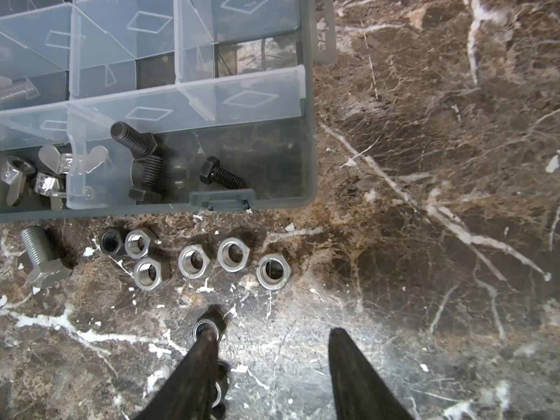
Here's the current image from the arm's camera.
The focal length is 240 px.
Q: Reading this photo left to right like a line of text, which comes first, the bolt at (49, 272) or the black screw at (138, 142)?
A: the bolt
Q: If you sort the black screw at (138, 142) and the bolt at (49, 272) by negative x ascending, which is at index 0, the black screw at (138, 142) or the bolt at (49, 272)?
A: the black screw
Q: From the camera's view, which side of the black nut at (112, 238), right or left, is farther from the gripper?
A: left
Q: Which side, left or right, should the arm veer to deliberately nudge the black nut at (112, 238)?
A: left
